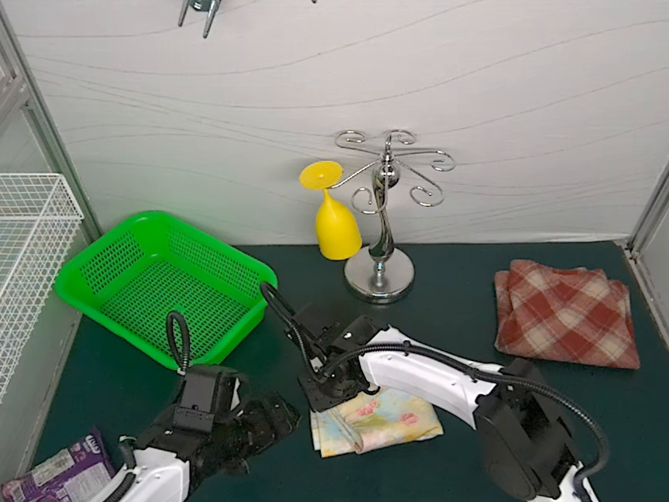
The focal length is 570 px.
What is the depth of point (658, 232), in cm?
122.5
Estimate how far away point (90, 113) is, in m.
1.01
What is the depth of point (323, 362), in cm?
74.3
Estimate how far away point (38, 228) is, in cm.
71.1
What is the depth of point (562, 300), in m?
1.11
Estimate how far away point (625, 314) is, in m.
1.09
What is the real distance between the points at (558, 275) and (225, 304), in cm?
67.2
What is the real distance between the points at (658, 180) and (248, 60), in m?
0.84
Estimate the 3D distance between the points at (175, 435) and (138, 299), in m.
0.57
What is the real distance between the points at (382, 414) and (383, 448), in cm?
6.5
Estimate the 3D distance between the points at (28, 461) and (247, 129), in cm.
69.7
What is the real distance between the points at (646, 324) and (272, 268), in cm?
74.2
